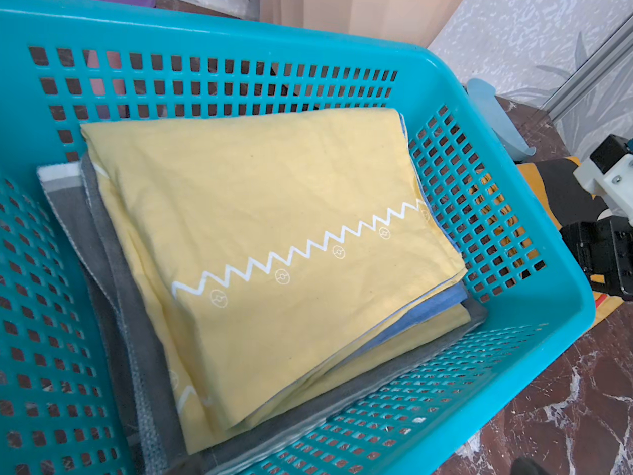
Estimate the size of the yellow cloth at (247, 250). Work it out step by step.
Actual size ≈ 22.9 cm
Opposite edges: (139, 288), (419, 192)
Apparent size = √((419 - 139)² + (288 - 192)²) = 296 px
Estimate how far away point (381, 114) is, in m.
0.302
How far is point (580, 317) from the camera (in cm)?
24.1
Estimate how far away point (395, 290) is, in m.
0.259
